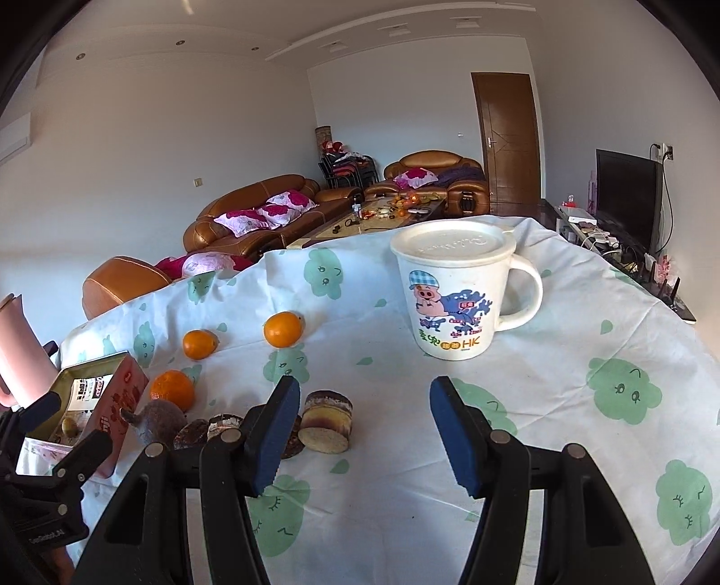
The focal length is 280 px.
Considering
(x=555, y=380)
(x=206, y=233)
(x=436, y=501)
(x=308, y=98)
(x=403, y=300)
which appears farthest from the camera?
(x=308, y=98)

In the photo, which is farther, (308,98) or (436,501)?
(308,98)

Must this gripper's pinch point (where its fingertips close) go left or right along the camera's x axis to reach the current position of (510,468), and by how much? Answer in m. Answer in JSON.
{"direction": "right", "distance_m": 0.038}

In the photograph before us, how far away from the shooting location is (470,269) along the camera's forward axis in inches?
6.61

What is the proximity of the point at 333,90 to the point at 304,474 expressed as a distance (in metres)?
4.966

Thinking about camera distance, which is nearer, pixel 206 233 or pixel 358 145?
pixel 206 233

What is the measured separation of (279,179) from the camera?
3079 mm

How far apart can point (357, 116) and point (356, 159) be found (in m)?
0.871

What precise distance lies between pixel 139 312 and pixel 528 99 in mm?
4672

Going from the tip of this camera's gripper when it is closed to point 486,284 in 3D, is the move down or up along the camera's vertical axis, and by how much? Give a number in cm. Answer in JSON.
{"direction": "up", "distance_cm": 5.4}

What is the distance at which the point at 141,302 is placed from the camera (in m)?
0.312

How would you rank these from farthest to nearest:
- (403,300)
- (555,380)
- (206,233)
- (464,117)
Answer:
(464,117)
(206,233)
(403,300)
(555,380)

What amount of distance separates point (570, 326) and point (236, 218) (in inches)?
100.53

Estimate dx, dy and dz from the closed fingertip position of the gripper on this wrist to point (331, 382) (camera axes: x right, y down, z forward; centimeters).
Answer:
(-2.7, 2.3, 9.2)

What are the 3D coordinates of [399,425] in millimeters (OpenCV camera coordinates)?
(25, 79, 177)

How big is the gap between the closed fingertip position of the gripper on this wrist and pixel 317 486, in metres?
0.080

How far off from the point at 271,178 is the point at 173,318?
129.53 inches

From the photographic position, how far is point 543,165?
3.041m

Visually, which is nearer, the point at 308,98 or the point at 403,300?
the point at 403,300

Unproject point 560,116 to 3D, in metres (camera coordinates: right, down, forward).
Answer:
(2.334, -2.286, 2.004)

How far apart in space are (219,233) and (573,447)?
8.713ft

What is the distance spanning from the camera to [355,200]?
10.947 ft

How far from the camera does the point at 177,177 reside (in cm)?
205.5

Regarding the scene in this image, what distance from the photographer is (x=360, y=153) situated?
154.31 inches

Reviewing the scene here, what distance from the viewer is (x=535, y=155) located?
3.020m

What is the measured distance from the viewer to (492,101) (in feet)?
9.276

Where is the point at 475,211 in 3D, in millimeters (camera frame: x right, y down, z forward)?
(1297, -1140, 2865)
